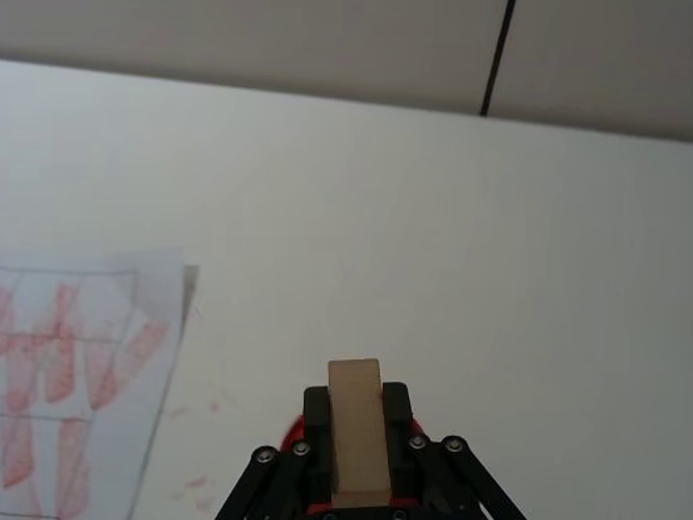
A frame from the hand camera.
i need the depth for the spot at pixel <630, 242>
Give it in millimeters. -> Relative to the camera, the spot at pixel <630, 242> sits at a depth of 285 mm.
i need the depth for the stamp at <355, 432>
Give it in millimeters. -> Relative to the camera, the stamp at <355, 432> sits at a depth of 154 mm.
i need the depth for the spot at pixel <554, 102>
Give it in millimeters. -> Relative to the camera, the spot at pixel <554, 102> sits at a depth of 362 mm.
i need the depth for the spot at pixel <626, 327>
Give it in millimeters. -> Relative to the camera, the spot at pixel <626, 327> sits at a depth of 255 mm.
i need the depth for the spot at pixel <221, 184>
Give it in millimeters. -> Relative to the camera, the spot at pixel <221, 184> sits at a depth of 305 mm.
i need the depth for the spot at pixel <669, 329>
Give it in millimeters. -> Relative to the camera, the spot at pixel <669, 329> sits at a depth of 254 mm.
